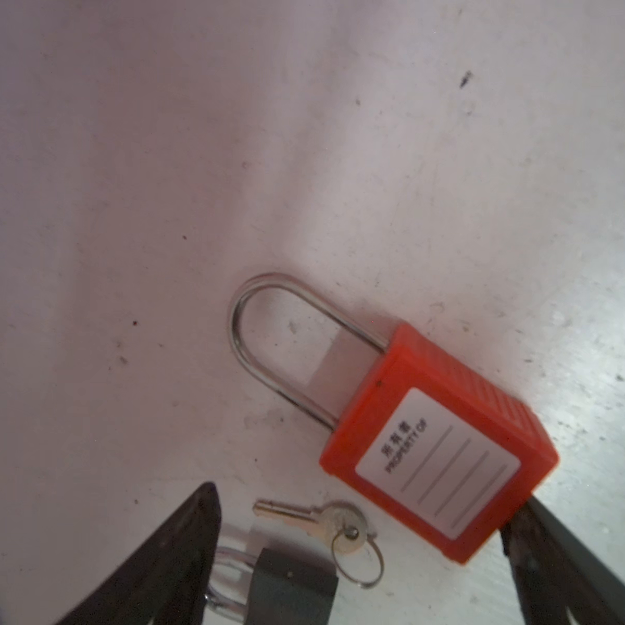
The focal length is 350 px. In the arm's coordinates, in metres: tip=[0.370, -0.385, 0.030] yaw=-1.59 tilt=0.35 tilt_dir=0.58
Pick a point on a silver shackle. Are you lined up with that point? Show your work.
Silver shackle: at (257, 335)
Where the gripper would land: (367, 468)
Gap right in the image ≈ -0.034 m
Gap up in the image ≈ 0.040 m
Image right, in the arm's axes = (cos(yaw), sin(yaw)) = (cos(-1.59), sin(-1.59)) = (-0.019, -1.000)
Image up, in the arm's axes = (-sin(yaw), cos(yaw)) = (1.000, -0.019)
Move = gap right × image right + gap up × image up = -0.034 × (-0.019, -1.000) + 0.040 × (1.000, -0.019) = (0.041, 0.033) m
Target = tip + move = (0.370, -0.385) + (0.041, 0.033) = (0.411, -0.352) m
Distance to move = √(0.041² + 0.033²) = 0.053 m
Lined up (within 0.02 m)? 0.053 ≥ 0.02, so no
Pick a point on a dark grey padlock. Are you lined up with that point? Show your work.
Dark grey padlock: at (290, 587)
Where the gripper would land: (367, 468)
Gap right in the image ≈ -0.024 m
Gap up in the image ≈ -0.037 m
Image right, in the arm's axes = (cos(yaw), sin(yaw)) = (cos(-1.59), sin(-1.59)) = (-0.019, -1.000)
Image up, in the arm's axes = (-sin(yaw), cos(yaw)) = (1.000, -0.019)
Move = gap right × image right + gap up × image up = -0.024 × (-0.019, -1.000) + (-0.037) × (1.000, -0.019) = (-0.037, 0.025) m
Target = tip + move = (0.370, -0.385) + (-0.037, 0.025) = (0.333, -0.360) m
Distance to move = √((-0.037)² + 0.025²) = 0.045 m
Lined up (within 0.02 m)? 0.045 ≥ 0.02, so no
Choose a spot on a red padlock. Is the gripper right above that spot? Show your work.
Red padlock: at (438, 441)
Where the gripper would land: (367, 468)
Gap right in the image ≈ 0.021 m
Gap up in the image ≈ 0.022 m
Image right, in the arm's axes = (cos(yaw), sin(yaw)) = (cos(-1.59), sin(-1.59)) = (-0.019, -1.000)
Image up, in the arm's axes = (-sin(yaw), cos(yaw)) = (1.000, -0.019)
Move = gap right × image right + gap up × image up = 0.021 × (-0.019, -1.000) + 0.022 × (1.000, -0.019) = (0.022, -0.021) m
Target = tip + move = (0.370, -0.385) + (0.022, -0.021) = (0.392, -0.406) m
Distance to move = √(0.022² + (-0.021)²) = 0.030 m
Lined up (within 0.02 m)? 0.030 ≥ 0.02, so no
